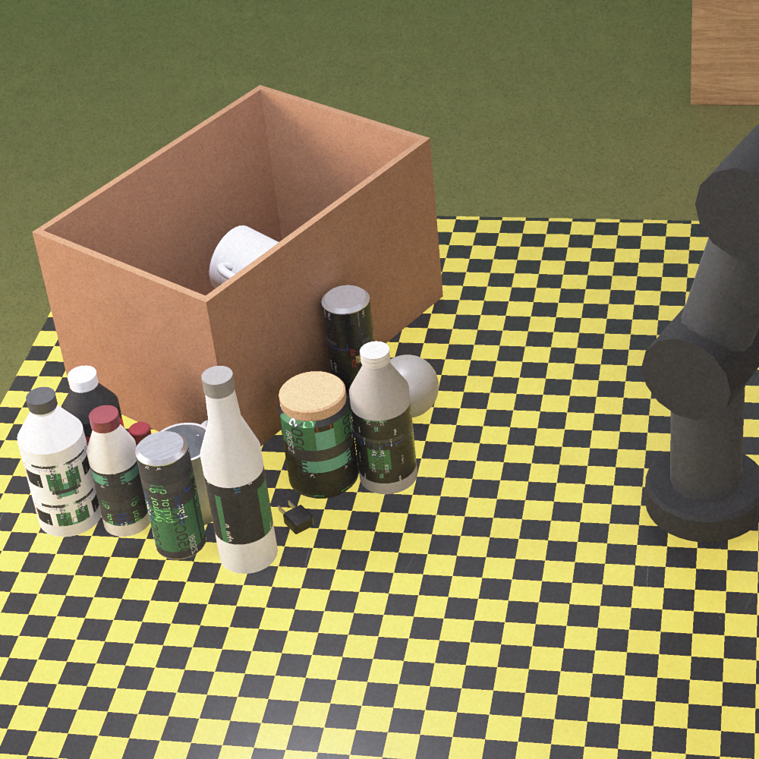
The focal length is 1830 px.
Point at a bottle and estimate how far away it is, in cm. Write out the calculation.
Pixel: (382, 423)
Edge pixels: (352, 421), (411, 414)
Apparent span = sqrt((411 - 352)^2 + (421 - 414)^2) = 59 px
Real span: about 6.2 cm
Distance = focal length * real span / apparent span = 1830 * 6.2 / 59 = 192.3 cm
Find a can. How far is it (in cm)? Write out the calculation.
Pixel: (171, 495)
Edge pixels: (146, 500), (196, 490)
Apparent span = sqrt((196 - 146)^2 + (500 - 490)^2) = 51 px
Real span: about 5.2 cm
Distance = focal length * real span / apparent span = 1830 * 5.2 / 51 = 186.6 cm
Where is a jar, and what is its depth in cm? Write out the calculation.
Pixel: (318, 435)
Edge pixels: (308, 372), (328, 497)
Apparent span = sqrt((328 - 308)^2 + (497 - 372)^2) = 127 px
Real span: about 13.5 cm
Distance = focal length * real span / apparent span = 1830 * 13.5 / 127 = 194.5 cm
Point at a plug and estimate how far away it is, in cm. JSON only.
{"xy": [297, 518], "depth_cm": 190.0}
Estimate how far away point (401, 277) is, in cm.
214.0
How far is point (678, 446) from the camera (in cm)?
181.6
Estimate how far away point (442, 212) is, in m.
3.574
